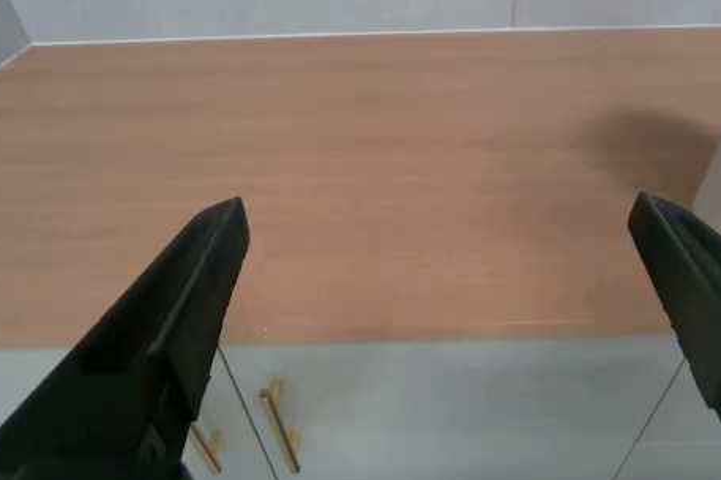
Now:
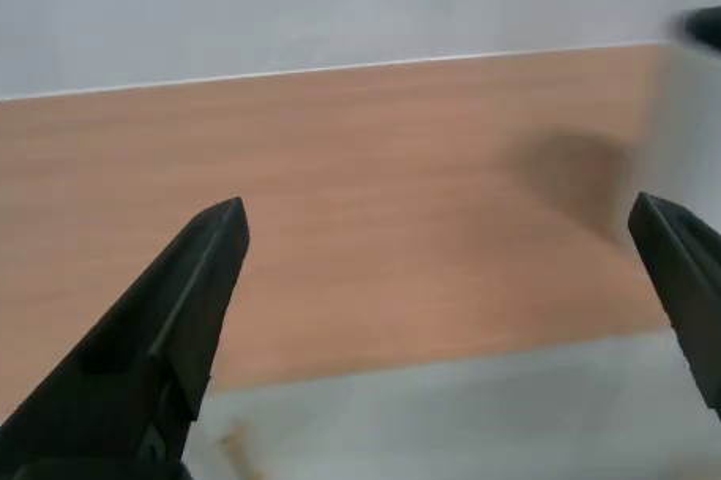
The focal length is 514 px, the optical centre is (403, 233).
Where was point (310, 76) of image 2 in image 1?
[373, 39]
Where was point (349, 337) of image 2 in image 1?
[390, 303]
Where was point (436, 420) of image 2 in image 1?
[472, 400]
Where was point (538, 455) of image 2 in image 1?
[575, 450]
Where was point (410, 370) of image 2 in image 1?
[451, 344]
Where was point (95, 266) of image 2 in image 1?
[146, 209]
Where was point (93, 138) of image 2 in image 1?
[156, 86]
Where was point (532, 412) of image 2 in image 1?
[574, 404]
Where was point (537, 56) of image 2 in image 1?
[614, 32]
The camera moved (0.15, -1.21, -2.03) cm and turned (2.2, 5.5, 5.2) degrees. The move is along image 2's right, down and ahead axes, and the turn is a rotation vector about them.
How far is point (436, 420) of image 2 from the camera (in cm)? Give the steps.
In image 1: (472, 400)
Lens distortion: small
Without the rotation = (472, 400) rotated by (-2.2, -5.5, -5.2) degrees = (439, 416)
Disparity in y = 416 - 420 = -4 px, too small to triangulate
Depth ≈ 47.2 cm
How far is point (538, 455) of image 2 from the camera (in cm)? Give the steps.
In image 1: (575, 450)
Lens distortion: small
Without the rotation = (575, 450) rotated by (-2.2, -5.5, -5.2) degrees = (543, 453)
Disparity in x = 543 - 538 = 5 px, too small to triangulate
Depth ≈ 57.9 cm
